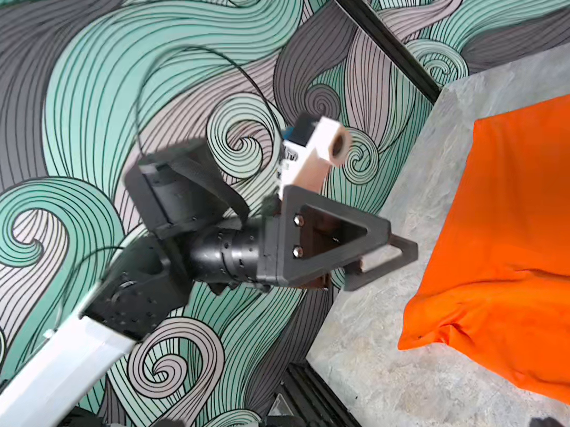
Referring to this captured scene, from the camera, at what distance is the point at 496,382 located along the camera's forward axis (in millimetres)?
376

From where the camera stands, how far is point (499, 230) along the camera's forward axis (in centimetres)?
46.8

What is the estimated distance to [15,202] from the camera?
648mm

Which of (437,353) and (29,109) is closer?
(437,353)

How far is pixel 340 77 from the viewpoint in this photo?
80.1cm

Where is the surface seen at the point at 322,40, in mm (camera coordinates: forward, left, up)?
(780, -89, 344)

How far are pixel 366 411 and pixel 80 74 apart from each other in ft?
2.271

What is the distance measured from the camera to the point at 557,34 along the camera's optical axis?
563mm

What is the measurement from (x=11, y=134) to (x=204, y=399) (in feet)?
1.813

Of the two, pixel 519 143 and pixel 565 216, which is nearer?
pixel 565 216

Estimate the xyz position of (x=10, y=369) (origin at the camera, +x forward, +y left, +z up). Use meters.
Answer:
(0.659, 0.441, -0.243)

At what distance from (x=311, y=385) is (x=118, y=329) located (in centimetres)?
46.9

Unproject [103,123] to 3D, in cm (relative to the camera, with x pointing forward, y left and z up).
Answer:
(67.8, 29.8, 13.9)

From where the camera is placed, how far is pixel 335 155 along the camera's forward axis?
319mm

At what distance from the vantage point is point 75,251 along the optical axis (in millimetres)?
677

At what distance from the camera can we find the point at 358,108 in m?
0.820

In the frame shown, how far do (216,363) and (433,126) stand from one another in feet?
2.218

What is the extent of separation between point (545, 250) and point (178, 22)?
69.4cm

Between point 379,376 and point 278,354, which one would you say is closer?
point 379,376

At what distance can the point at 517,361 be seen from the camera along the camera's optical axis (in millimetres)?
361

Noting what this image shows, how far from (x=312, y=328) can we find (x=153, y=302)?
56.2 centimetres

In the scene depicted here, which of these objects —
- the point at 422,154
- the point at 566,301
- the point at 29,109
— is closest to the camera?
the point at 566,301

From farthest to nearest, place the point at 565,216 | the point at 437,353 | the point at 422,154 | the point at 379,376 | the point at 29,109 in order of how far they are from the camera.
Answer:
the point at 422,154 → the point at 29,109 → the point at 379,376 → the point at 437,353 → the point at 565,216
